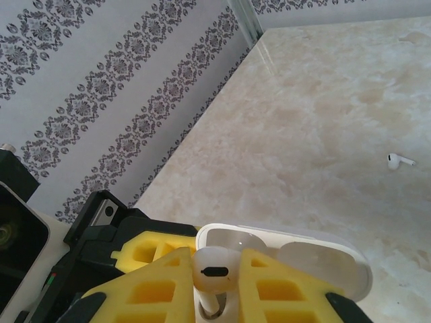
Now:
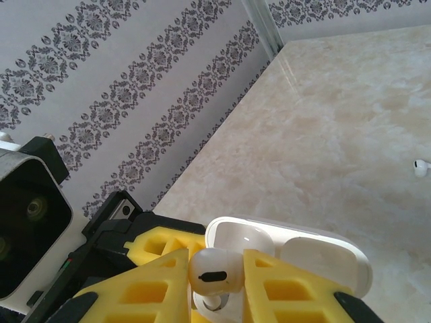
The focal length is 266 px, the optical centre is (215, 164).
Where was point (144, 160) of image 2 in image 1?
[125, 153]
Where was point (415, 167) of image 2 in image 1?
[389, 160]
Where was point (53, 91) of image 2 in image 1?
[24, 84]
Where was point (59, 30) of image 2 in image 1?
[26, 17]
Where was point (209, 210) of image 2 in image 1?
[194, 203]
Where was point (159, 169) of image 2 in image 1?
[140, 161]
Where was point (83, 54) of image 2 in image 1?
[54, 43]
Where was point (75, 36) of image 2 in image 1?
[45, 24]
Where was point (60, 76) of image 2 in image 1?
[31, 67]
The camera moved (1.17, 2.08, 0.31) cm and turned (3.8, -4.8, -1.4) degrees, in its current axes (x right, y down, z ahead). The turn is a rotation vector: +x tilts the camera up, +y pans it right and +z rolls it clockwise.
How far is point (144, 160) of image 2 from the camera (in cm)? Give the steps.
In image 1: (125, 153)
Lens distortion: small
Corrected for the turn = (125, 153) rotated by (-3.8, 4.8, 1.4) degrees = (149, 169)
Disparity in y = 169 - 160 = 9 px, too small to triangulate
Depth by eye ≈ 64.8 cm
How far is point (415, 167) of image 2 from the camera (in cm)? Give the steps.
In image 1: (389, 160)
Lens distortion: small
Corrected for the turn = (389, 160) rotated by (-3.8, 4.8, 1.4) degrees = (423, 183)
Disparity in y = 183 - 167 = 16 px
Pixels from centre = 183 - 164 = 19 px
Depth = (focal length · move down - pixels from centre · move ahead) / disparity = (266 · 2.08 - 19 · 0.31) / 16 = (553.28 - 5.89) / 16 = 547.39 / 16 = 34.2 cm
